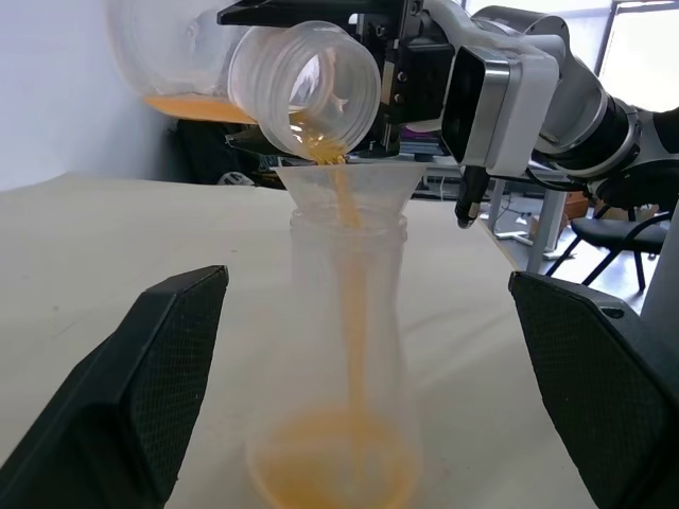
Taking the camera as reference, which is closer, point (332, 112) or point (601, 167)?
point (332, 112)

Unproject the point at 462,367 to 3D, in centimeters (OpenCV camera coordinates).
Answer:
(9.2, 8.4, 31.3)

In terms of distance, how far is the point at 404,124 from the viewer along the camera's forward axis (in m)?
0.180

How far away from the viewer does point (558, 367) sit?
0.264ft

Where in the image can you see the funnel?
(349, 190)

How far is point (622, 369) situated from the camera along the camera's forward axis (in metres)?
0.064

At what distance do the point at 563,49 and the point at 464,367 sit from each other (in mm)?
216

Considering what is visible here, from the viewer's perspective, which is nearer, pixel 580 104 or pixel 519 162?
pixel 519 162

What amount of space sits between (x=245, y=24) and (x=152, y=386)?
0.139m

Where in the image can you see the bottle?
[349,351]

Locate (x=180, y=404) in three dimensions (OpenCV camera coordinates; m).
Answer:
(-0.028, 0.026, 0.073)

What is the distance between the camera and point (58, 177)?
2.692 feet

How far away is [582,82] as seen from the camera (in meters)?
0.253

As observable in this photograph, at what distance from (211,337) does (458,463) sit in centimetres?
19.1

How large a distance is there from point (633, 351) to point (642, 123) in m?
0.325

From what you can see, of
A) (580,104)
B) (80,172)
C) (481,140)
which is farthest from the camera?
(80,172)

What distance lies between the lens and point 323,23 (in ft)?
0.531

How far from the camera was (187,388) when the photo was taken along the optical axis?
0.075 metres

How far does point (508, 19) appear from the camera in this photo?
0.745 feet
